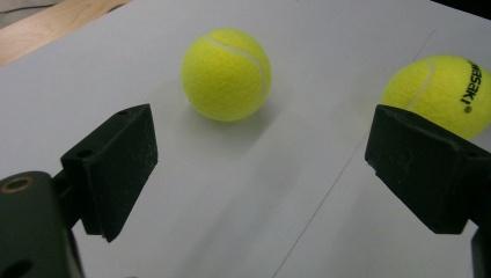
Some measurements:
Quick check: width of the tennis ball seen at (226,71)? 6 centimeters
